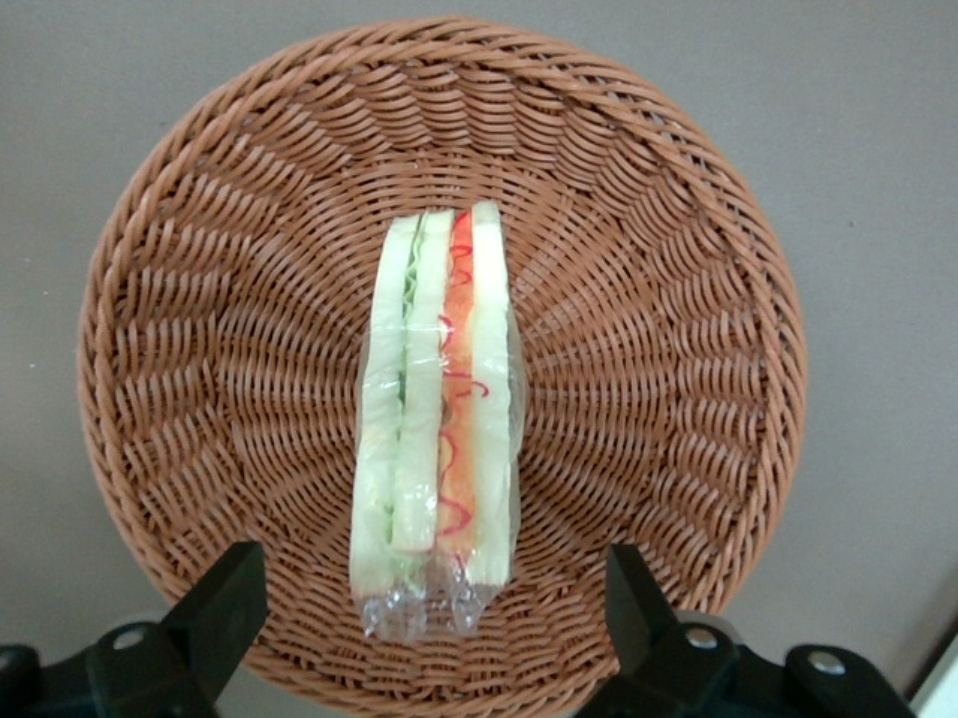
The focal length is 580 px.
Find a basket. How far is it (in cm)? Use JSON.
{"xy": [674, 299], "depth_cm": 25.7}
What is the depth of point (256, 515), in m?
0.286
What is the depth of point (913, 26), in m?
0.250
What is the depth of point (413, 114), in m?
0.235
